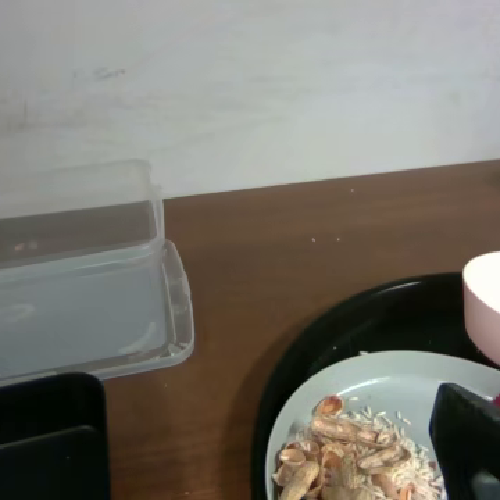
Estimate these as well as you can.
> Give me the side offset to the plate at (392, 379), measured from the fingertips. Tell me briefly.
Around 118 mm to the right.
